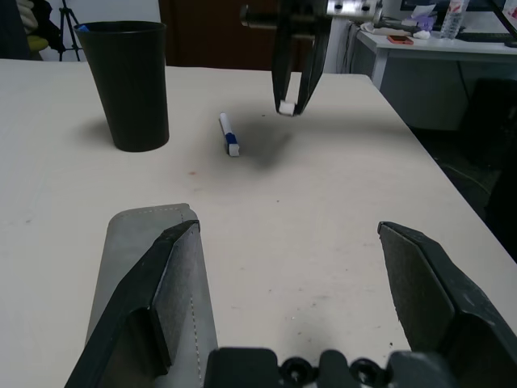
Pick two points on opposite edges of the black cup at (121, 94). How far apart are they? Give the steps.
Real size ~ 13.2 cm
Edges: (119, 21), (123, 149)
Size in pixels = sqrt((123 - 119)**2 + (149 - 21)**2) = 128 px
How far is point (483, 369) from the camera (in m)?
0.07
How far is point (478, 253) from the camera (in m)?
0.22
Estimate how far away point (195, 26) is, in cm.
181.1
